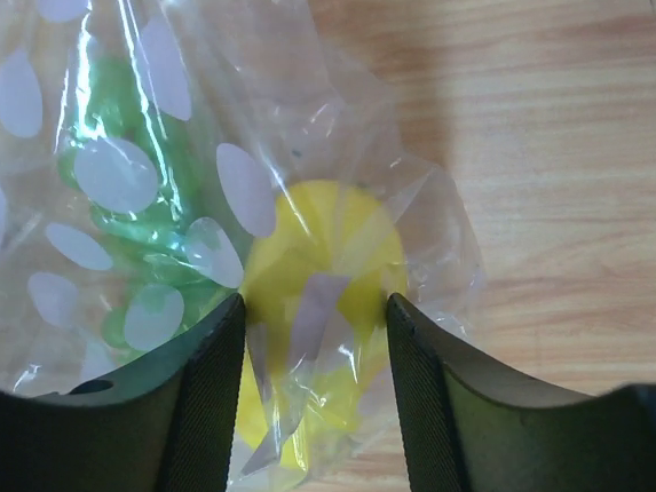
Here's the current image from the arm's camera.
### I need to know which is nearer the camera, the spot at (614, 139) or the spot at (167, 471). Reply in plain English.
The spot at (167, 471).

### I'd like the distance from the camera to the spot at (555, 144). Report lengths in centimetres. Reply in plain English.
The depth is 16.1 cm.

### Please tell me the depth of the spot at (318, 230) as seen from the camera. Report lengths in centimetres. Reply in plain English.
Maybe 14.2 cm.

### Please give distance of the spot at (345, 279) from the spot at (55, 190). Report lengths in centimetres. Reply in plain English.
I'd say 13.8 cm.

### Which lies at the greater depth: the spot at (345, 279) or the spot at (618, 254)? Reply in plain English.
The spot at (618, 254) is the more distant one.

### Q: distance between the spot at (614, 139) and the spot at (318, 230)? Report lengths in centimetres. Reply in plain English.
Looks like 11.1 cm.

